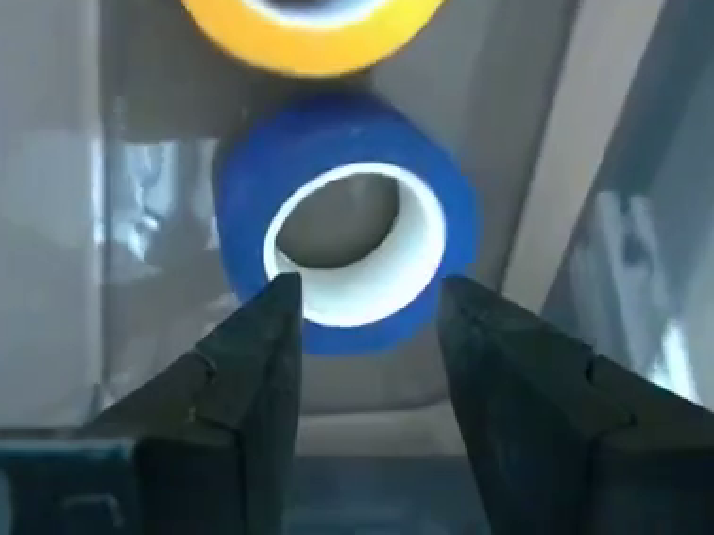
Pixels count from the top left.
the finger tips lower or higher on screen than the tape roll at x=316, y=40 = lower
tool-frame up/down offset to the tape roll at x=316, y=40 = 4 centimetres up
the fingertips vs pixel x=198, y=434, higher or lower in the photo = higher
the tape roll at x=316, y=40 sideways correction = 1 centimetre left
